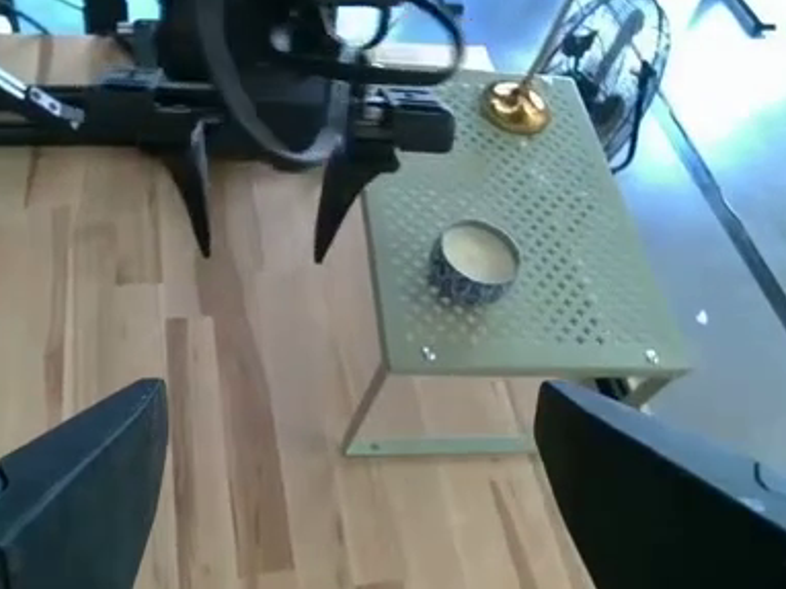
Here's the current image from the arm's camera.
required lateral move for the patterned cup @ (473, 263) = Right
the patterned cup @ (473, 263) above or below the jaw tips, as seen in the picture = Above
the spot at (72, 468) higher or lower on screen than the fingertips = Lower
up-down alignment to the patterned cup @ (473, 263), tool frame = 3.6 inches down
